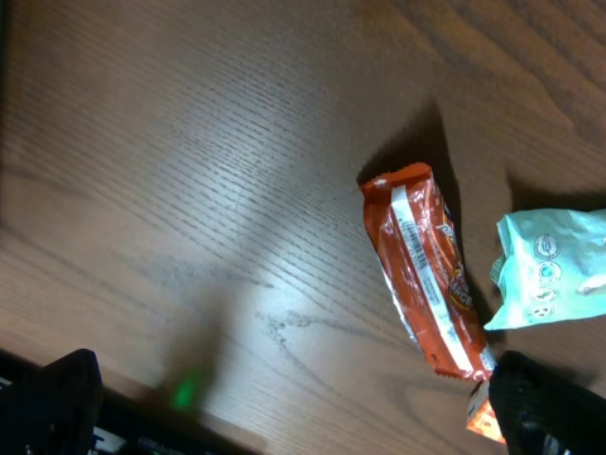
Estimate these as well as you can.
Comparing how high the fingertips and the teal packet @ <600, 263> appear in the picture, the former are lower.
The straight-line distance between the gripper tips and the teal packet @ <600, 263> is 203 millimetres.
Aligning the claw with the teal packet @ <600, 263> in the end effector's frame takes 163 millimetres to the right and 39 millimetres down.
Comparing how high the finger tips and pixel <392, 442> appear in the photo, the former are higher.
